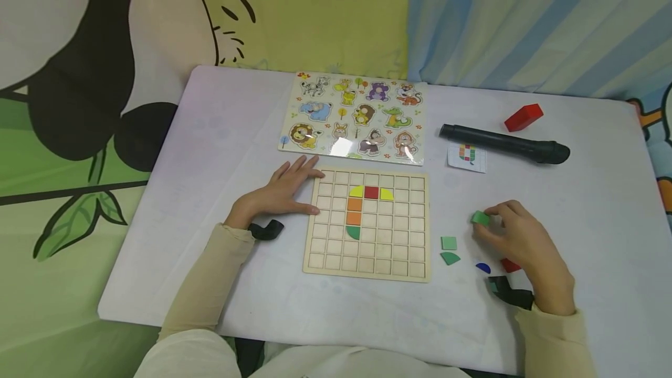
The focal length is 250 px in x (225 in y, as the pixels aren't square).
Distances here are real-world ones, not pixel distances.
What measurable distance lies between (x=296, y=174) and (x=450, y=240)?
0.31 metres

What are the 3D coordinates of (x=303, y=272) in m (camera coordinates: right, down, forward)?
(-0.061, 0.159, 0.426)

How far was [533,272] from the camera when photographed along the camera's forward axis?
0.34 m

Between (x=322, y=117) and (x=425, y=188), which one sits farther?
(x=322, y=117)

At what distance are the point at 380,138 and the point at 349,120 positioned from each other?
0.08 metres

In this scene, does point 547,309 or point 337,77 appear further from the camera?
point 337,77

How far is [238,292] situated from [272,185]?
8.37 inches

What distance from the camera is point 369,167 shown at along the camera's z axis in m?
0.49

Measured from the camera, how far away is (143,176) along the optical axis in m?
0.48

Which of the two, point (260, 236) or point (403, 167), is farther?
point (403, 167)

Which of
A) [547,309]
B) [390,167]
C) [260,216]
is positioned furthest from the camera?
[390,167]

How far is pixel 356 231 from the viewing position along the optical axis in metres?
0.45

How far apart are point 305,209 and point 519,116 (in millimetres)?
467

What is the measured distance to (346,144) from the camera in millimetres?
502

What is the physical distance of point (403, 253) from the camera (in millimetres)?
434

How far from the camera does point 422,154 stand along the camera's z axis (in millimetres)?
496

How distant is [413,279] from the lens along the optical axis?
421 mm

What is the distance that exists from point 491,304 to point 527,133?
39.2 centimetres

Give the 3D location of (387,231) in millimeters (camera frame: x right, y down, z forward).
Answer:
(88, 85, 447)

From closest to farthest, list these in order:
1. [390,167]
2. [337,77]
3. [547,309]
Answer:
[547,309]
[390,167]
[337,77]

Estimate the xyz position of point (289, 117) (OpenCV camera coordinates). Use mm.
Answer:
(-105, -171, 524)

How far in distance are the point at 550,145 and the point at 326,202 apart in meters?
0.43

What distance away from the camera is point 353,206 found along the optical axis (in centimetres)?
46.1
